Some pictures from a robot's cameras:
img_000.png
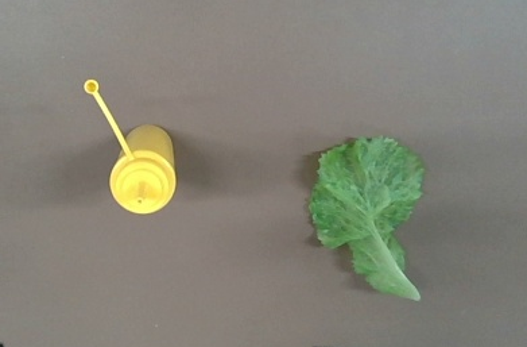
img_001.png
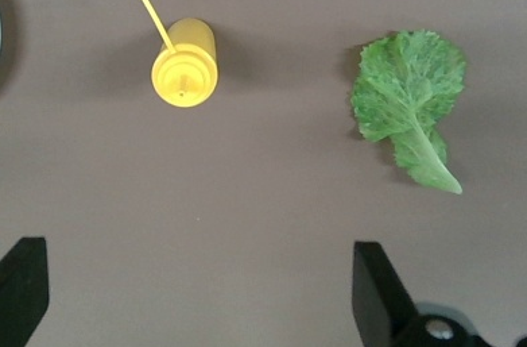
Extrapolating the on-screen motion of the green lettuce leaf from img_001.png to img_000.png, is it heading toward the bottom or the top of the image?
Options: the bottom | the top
the bottom
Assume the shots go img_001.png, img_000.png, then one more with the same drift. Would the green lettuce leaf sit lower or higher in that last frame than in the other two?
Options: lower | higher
lower
